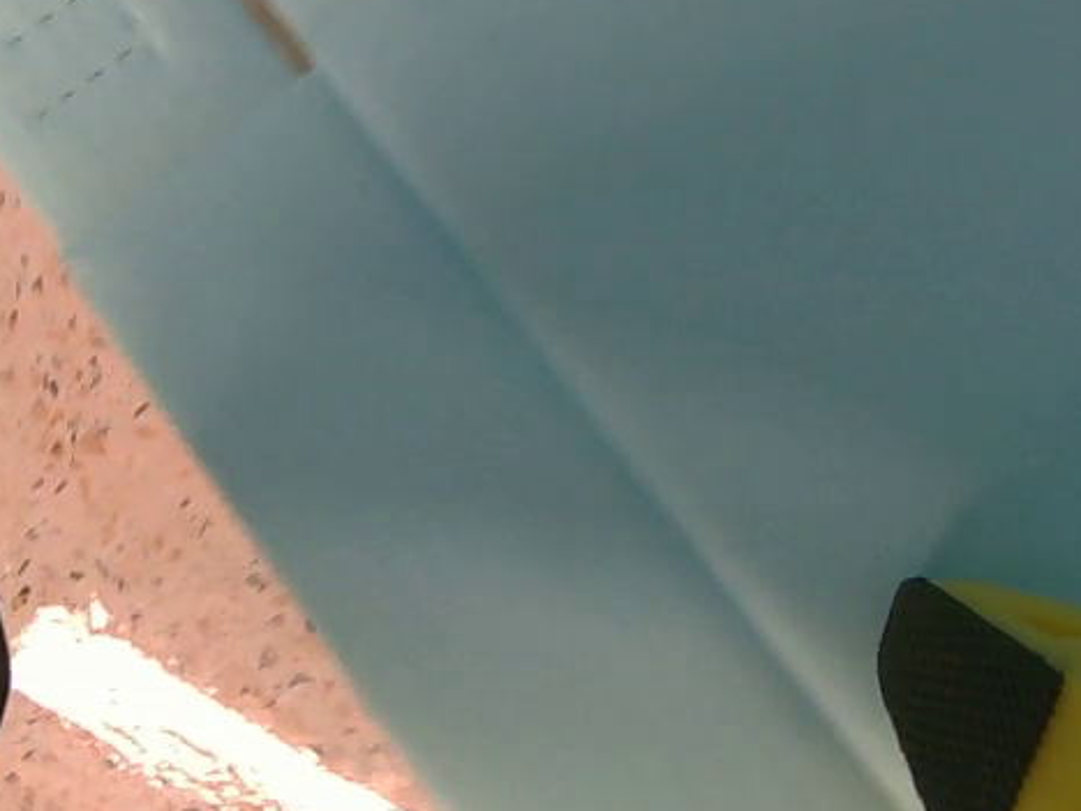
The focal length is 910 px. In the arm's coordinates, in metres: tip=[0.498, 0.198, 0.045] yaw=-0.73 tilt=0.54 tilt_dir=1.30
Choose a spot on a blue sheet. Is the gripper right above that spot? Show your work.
Blue sheet: at (657, 190)
Spot straight below the gripper: (486, 570)
Gap right in the picture ≈ 0.021 m
Gap up in the picture ≈ 0.047 m
Picture right, in the arm's axes = (cos(yaw), sin(yaw)) = (cos(-0.73), sin(-0.73)) = (0.745, -0.667)
Picture up, in the arm's axes = (-sin(yaw), cos(yaw)) = (0.667, 0.745)
Move = gap right × picture right + gap up × picture up = 0.021 × (0.745, -0.667) + 0.047 × (0.667, 0.745) = (0.047, 0.021) m
Target = tip + move = (0.498, 0.198) + (0.047, 0.021) = (0.545, 0.219) m
Distance to move = √(0.047² + 0.021²) = 0.051 m
Lined up (within 0.02 m)? 0.051 ≥ 0.02, so no
